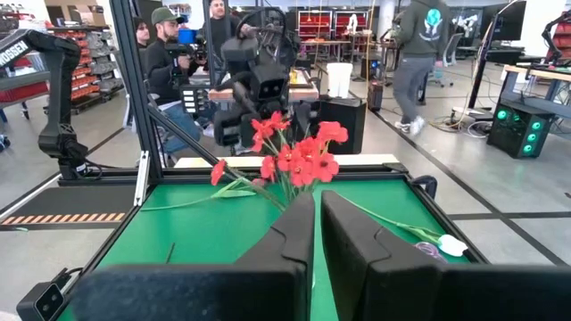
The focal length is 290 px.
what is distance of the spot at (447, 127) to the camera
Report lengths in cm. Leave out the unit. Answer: 376
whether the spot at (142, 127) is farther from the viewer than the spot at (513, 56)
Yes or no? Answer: No.
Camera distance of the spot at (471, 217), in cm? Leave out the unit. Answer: 204
